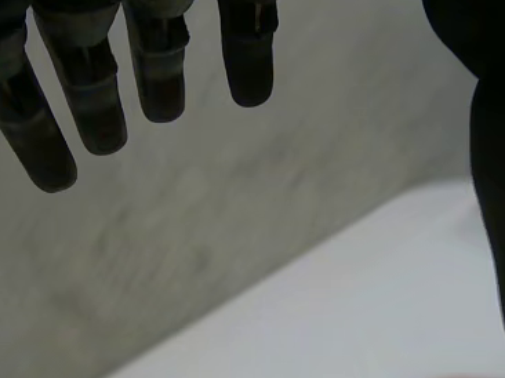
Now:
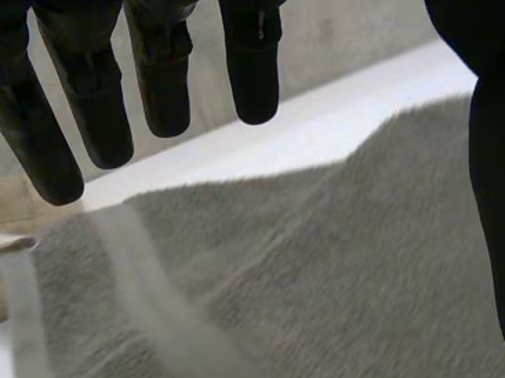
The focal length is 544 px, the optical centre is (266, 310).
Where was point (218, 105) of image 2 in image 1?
[89, 362]
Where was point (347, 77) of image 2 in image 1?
[230, 304]
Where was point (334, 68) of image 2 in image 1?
[215, 295]
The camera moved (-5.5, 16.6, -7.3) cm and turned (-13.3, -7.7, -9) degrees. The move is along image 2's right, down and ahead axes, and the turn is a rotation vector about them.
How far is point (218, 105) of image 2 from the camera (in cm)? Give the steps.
Match in image 1: (89, 362)
Lens distortion: small
With the camera's turn undone = (89, 362) rotated by (13.3, 7.7, 9) degrees = (170, 214)
Shift in y = 214 − 105 = 109 px
Pixels from centre = 214 − 310 = -96 px
Depth = (focal length × move down − pixels from centre × move ahead) ÷ shift = (544 × 16.6 − (-96) × (-7.3)) ÷ 109 = (9030.4 − 700.8) ÷ 109 = 8329.6 ÷ 109 = 76.4 cm
